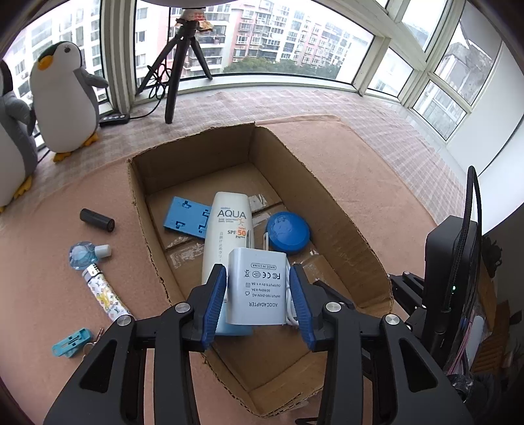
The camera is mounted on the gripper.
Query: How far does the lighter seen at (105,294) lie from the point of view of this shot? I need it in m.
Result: around 0.143 m
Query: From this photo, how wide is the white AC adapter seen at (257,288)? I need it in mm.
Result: around 33 mm
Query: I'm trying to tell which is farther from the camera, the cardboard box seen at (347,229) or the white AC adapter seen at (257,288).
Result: the cardboard box
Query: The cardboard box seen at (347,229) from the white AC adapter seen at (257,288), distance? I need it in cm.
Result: around 12.5 cm
